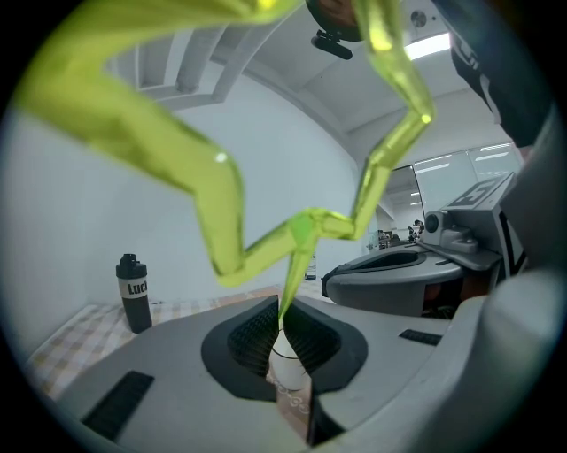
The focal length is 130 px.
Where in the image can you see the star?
[213, 178]

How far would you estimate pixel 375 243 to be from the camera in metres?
2.11

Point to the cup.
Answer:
(288, 365)

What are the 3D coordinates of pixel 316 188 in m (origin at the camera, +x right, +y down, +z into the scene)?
(0.295, -0.338, 1.166)

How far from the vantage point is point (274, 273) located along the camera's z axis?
74.9 centimetres

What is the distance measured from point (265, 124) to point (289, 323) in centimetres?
115.6

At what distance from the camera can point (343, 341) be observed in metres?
0.04

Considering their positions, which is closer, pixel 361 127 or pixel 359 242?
pixel 359 242

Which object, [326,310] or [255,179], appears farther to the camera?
[255,179]

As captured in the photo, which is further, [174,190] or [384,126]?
[384,126]

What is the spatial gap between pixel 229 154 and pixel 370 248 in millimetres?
2266

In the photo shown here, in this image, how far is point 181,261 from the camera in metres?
0.47

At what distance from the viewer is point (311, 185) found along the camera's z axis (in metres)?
1.12

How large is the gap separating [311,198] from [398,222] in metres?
5.37

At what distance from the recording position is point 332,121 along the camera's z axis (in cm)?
221.6

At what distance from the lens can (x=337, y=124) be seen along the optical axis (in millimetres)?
2375

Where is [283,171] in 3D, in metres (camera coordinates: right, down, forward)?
(-0.007, -0.393, 0.912)

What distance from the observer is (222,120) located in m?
0.64

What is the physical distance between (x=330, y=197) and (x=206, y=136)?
3.819 ft
